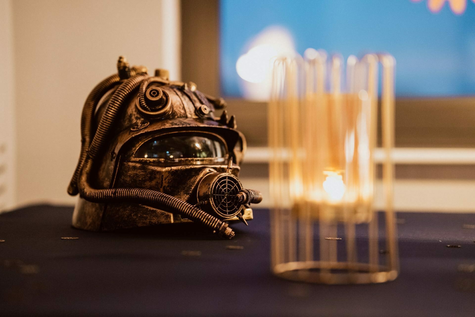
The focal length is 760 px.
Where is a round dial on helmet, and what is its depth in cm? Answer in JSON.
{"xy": [220, 195], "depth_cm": 102.3}
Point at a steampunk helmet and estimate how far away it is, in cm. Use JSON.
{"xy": [157, 156], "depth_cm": 106.9}
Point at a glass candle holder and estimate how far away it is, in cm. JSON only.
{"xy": [331, 169], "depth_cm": 84.9}
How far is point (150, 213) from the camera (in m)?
1.041
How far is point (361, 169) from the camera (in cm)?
83.4
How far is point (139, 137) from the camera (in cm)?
107.5
